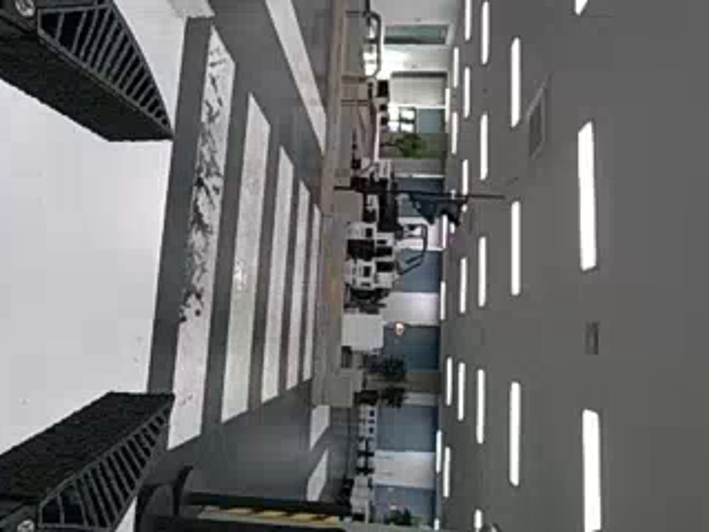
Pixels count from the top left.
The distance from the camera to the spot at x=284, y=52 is 167.5 in.
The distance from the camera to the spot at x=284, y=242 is 178.7 in.
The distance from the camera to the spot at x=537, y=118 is 226.9 in.
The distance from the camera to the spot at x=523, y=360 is 234.5 in.
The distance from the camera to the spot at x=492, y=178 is 320.5 in.
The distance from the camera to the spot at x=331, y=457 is 355.1 in.
